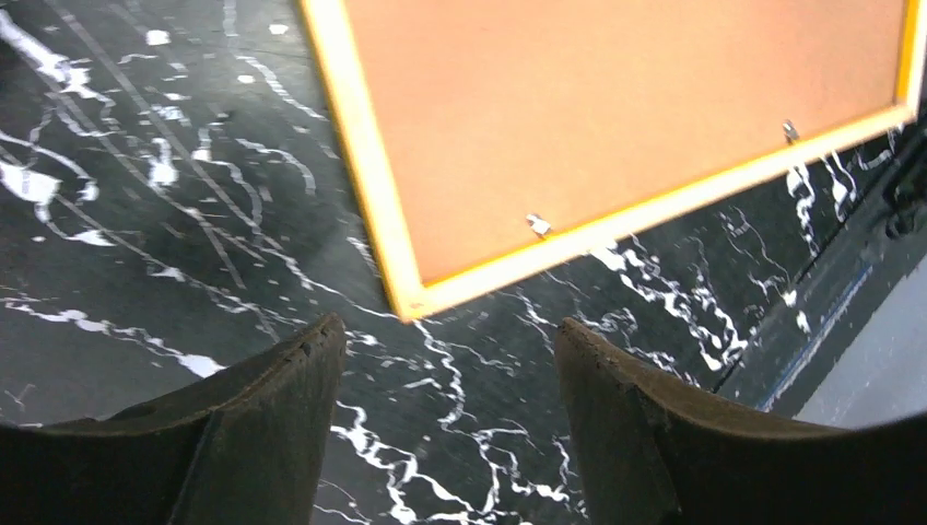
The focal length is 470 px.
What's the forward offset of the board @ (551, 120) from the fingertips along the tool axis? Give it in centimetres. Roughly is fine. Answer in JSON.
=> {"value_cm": 15}
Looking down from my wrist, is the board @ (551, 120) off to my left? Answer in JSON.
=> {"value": false}
